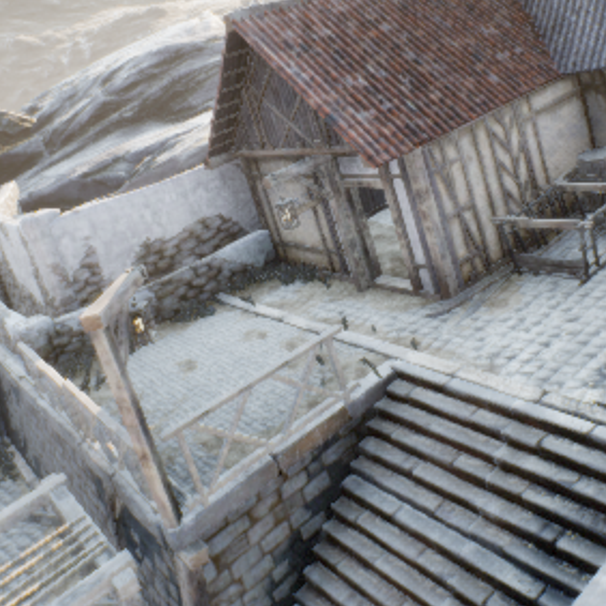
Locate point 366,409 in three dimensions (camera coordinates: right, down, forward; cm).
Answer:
(96, 148, 1099)

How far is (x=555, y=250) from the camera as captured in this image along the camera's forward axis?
12964 mm

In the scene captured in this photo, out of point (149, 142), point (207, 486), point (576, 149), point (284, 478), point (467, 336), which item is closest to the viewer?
point (207, 486)

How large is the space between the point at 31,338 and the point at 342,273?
6.66m

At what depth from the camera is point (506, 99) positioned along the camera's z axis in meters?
12.6

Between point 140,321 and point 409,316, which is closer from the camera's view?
point 140,321

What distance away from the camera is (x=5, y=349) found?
58.4 ft

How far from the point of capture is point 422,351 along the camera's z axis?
11.5 meters

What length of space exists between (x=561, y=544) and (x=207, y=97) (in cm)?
2273

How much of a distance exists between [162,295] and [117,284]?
6894 millimetres

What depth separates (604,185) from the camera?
12458mm

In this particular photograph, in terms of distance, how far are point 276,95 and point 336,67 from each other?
5.84 feet

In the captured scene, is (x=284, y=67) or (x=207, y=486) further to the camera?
(x=284, y=67)

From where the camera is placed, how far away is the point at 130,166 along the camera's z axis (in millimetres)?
23452

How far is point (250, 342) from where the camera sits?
13741mm

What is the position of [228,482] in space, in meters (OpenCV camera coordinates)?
(-0.99, 2.27, 9.94)

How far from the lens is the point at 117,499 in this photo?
11.8 m

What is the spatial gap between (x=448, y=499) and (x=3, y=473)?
13.4 m

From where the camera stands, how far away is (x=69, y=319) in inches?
601

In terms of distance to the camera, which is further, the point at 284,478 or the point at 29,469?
the point at 29,469

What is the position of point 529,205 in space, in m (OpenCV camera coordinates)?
(4.28, -1.91, 12.87)

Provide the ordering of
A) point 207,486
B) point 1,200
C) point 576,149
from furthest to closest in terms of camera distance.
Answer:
point 1,200 → point 576,149 → point 207,486

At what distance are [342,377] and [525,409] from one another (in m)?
2.64
